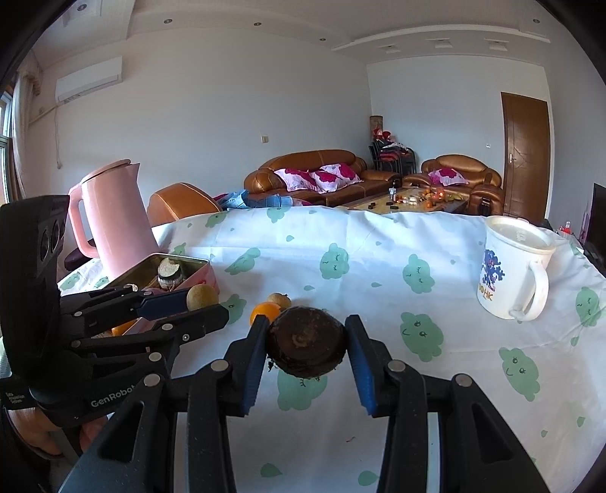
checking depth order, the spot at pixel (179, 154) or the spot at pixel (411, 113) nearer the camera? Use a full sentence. Of the spot at pixel (179, 154) and the spot at pixel (411, 113), the lower depth value goes to the spot at pixel (179, 154).
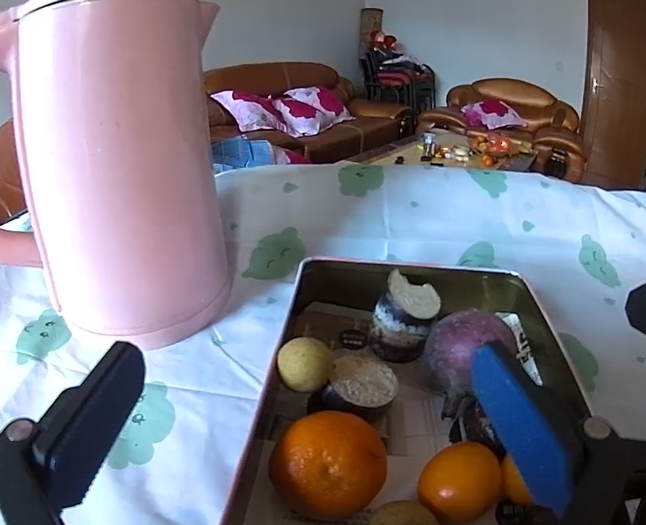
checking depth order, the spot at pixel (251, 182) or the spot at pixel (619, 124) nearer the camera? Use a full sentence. Of the spot at pixel (251, 182) and the spot at pixel (619, 124), the lower depth value goes to the spot at pixel (251, 182).
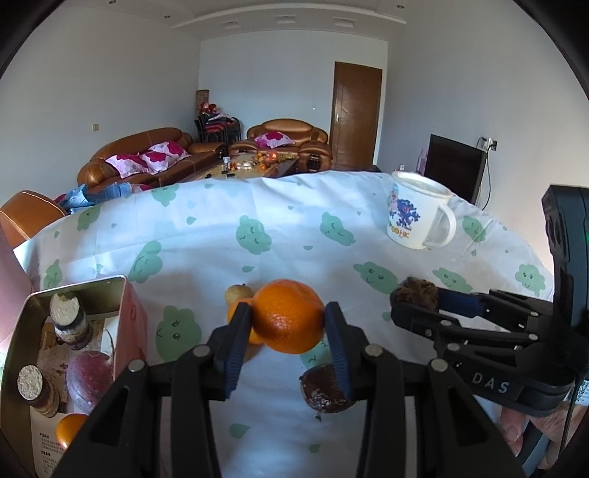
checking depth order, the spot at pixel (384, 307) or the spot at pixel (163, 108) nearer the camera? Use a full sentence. Of the spot at pixel (384, 307) and the spot at pixel (163, 108), the lower depth value goes to the spot at pixel (384, 307).
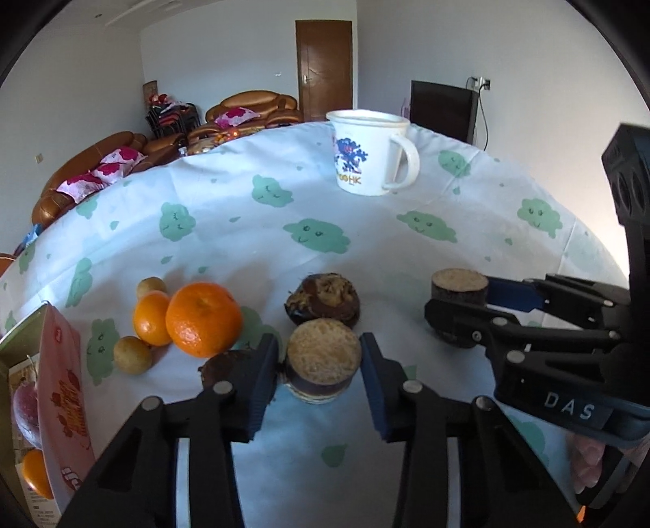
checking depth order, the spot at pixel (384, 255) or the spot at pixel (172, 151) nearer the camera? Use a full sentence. Of the spot at pixel (384, 255) and the spot at pixel (172, 151), the lower depth value goes to the spot at pixel (384, 255).
